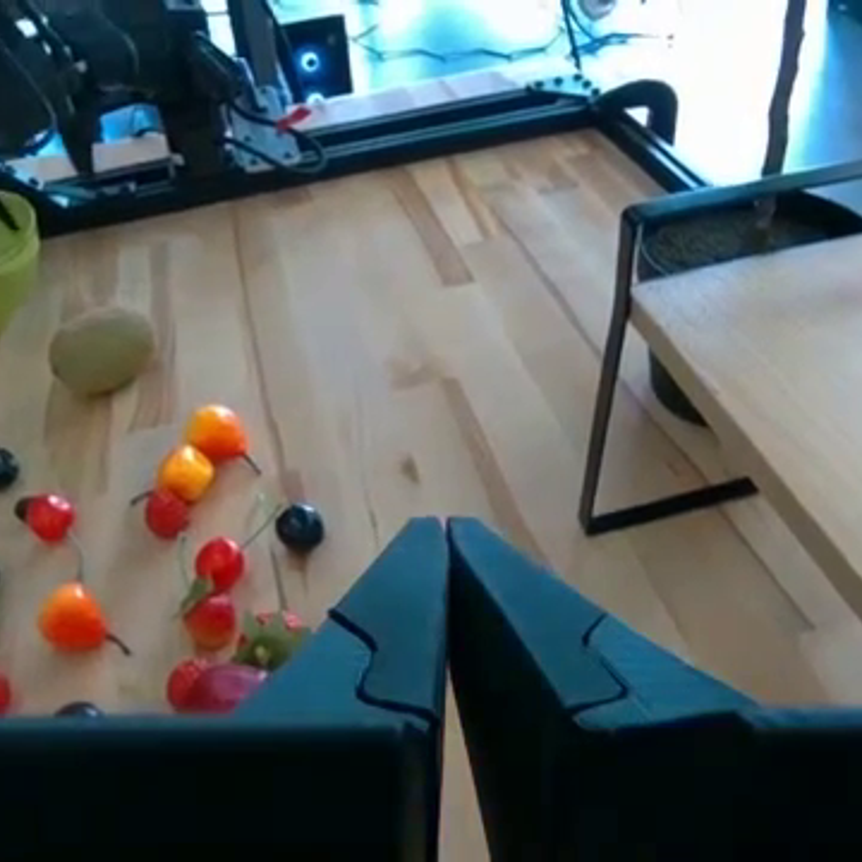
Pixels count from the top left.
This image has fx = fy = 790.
Input: Moving sideways, through which edge could the dull-green kiwi-like ball at (104, 343) leave the frame after the shorter trip: left or right?
Output: left
Input: If this photo were flipped upside down, would the dull-green kiwi-like ball at (104, 343) appear above the red strawberry at (183, 678)?
Output: no
Input: If the red strawberry at (183, 678) were dragged vertically to the bottom of the photo, would the bottom-right quarter contain it?
Output: no
Input: Suppose a sheet of paper hides the photo's left half. Would most of the red strawberry at (183, 678) be hidden?
Output: yes
